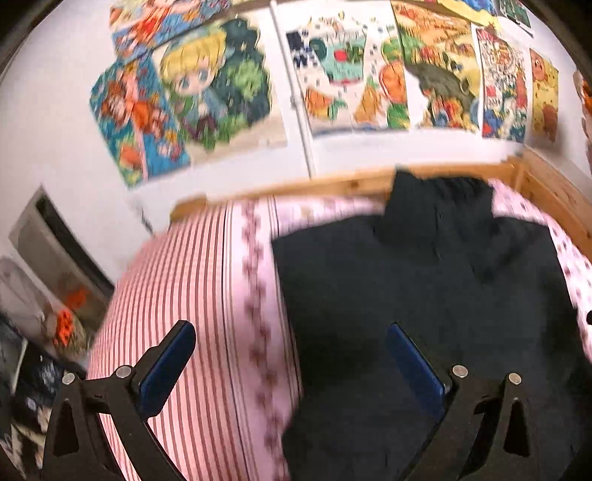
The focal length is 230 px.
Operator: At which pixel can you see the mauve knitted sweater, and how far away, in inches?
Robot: mauve knitted sweater not visible
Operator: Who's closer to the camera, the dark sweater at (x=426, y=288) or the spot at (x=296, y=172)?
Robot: the dark sweater at (x=426, y=288)
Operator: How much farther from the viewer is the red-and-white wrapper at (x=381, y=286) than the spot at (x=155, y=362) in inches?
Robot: no red-and-white wrapper in this image
